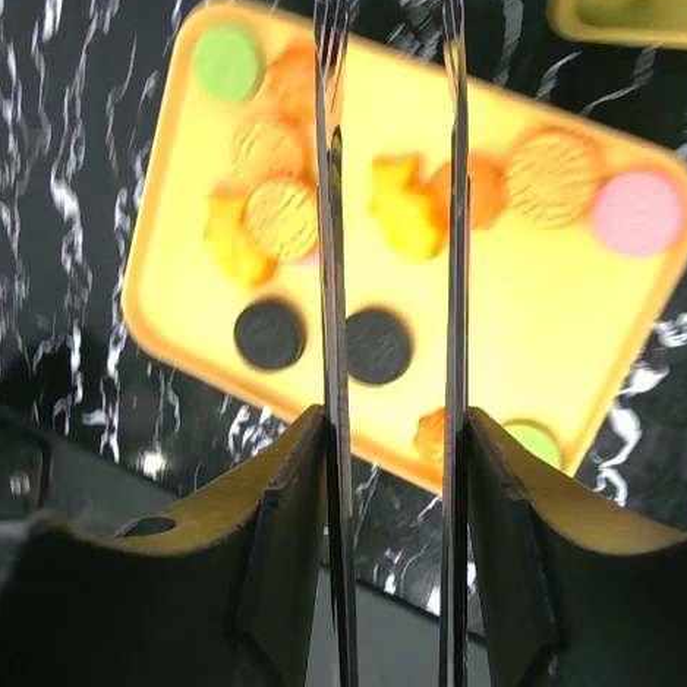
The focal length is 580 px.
Camera distance of the round orange cookie @ (x=552, y=173)? No need to be exact.
Answer:
11 inches
Camera distance of the yellow tray @ (x=563, y=309)? No need to be exact.
Answer:
12 inches
Camera distance of the pink cookie @ (x=637, y=214)? No need to be exact.
Answer:
11 inches
